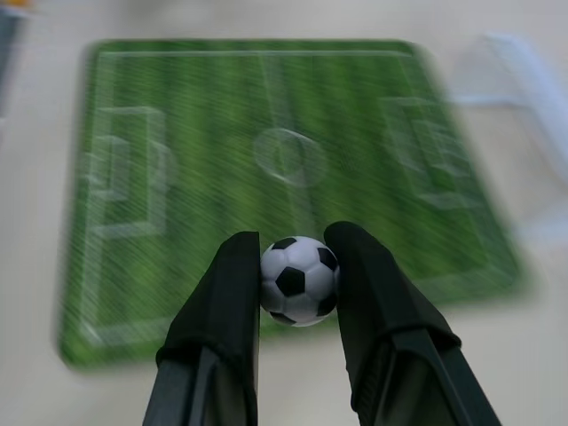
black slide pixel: no black slide in this image
pixel (303, 316) camera range: 83 millimeters
range to pixel (245, 259): 78 millimeters
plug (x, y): not in frame
